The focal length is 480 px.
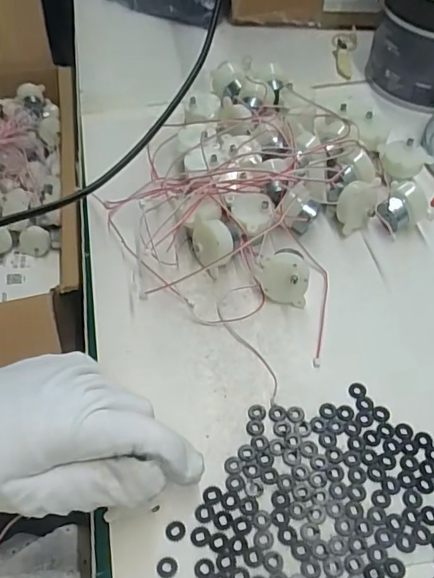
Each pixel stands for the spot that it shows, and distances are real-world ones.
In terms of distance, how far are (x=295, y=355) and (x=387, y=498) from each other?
0.105m

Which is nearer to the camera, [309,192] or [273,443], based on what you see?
[273,443]

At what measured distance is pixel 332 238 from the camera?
0.382 meters

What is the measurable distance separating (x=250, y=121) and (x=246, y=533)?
0.319 m

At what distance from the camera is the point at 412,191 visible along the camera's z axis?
0.367 metres

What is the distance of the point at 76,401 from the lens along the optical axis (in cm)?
22.9

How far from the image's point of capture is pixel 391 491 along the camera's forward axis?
248 mm

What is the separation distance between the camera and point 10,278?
562mm

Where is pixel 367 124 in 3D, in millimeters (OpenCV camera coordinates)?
(126, -128, 427)

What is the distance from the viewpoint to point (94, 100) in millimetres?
508

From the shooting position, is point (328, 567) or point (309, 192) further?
point (309, 192)

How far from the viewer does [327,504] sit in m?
0.244

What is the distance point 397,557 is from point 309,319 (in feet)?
0.526

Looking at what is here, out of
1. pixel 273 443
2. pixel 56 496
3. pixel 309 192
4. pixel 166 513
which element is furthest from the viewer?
pixel 309 192

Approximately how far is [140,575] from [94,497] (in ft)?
0.172

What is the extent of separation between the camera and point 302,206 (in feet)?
1.200

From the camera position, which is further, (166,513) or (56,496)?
(166,513)

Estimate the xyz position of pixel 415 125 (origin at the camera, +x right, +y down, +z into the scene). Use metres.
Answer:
(0.181, -0.140, 0.466)

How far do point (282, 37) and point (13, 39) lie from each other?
0.370 metres

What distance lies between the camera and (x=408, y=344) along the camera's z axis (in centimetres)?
31.4

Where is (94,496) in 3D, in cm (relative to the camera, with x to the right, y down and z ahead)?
(-5.7, 9.8, 21.2)

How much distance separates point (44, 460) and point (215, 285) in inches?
7.01

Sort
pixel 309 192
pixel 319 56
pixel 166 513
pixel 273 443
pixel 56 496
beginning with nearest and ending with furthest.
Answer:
pixel 56 496 → pixel 166 513 → pixel 273 443 → pixel 309 192 → pixel 319 56
